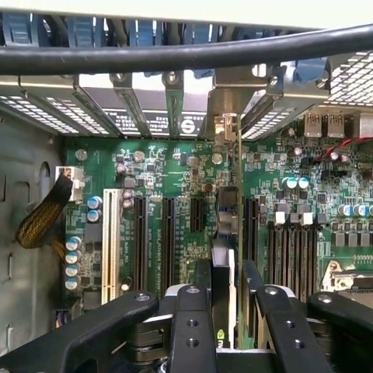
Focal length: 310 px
Which is nearer to us in this shot, point (150, 29) or the green motherboard located at (187, 178)?
Point (150, 29).
how far away is point (249, 231) from the camera in this shot
~223 mm.
Tell me the distance between the camera and point (322, 16).
~81 mm.
